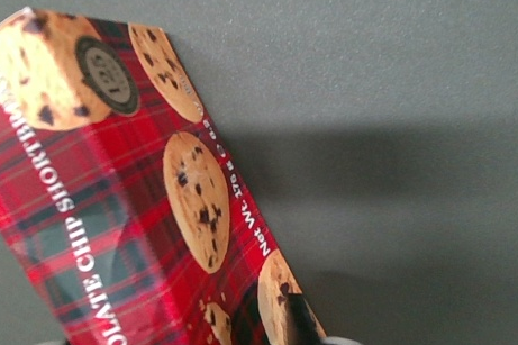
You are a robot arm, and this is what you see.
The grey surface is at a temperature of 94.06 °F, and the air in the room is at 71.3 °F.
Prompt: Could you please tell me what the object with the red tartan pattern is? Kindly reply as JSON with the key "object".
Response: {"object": "box of chocolate chip shortbread"}

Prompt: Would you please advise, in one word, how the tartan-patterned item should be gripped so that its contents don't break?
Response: Gently

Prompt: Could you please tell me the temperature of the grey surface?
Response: The grey surface is at 94.06 °F.

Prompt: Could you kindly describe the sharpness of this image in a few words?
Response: Slightly soft and blurry

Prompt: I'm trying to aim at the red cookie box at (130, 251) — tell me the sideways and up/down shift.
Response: Left by 0.012 meters, then up by 0.041 meters.

